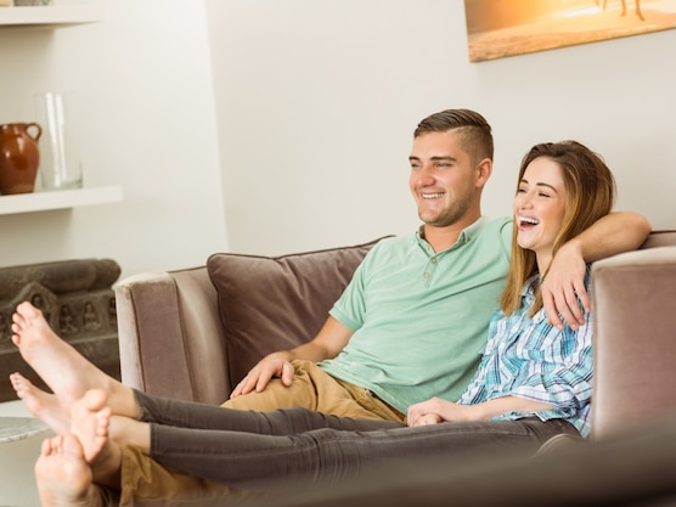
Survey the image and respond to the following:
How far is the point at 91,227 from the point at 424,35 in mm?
1578

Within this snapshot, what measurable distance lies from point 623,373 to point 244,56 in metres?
2.75

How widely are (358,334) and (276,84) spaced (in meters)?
1.75

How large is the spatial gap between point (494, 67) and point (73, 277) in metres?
1.63

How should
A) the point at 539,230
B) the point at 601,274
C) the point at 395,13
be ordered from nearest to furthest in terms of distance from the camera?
the point at 601,274 < the point at 539,230 < the point at 395,13

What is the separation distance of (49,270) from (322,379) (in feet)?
5.70

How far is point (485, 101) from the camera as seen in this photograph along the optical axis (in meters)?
3.09

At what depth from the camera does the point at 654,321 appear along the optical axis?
1.63 m

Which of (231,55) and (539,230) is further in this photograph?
(231,55)

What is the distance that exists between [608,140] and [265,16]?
1.69 metres

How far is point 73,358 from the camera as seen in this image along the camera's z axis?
1825 mm

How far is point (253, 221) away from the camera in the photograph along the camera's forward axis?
4.19 metres

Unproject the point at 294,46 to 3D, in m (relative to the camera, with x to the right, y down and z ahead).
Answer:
(-0.15, -0.73, 3.86)

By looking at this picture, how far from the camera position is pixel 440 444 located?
5.99ft

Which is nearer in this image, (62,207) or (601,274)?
(601,274)

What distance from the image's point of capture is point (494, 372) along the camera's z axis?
83.8 inches

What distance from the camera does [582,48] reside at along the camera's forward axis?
277 centimetres

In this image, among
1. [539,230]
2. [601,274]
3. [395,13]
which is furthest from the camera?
[395,13]

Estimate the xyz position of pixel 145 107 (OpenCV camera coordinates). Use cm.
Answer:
(-76, -57, 427)

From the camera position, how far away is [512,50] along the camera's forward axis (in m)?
2.93

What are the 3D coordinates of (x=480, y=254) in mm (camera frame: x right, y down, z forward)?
(307, 3, 2348)

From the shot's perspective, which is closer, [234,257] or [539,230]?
[539,230]

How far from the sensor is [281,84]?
3.93 metres
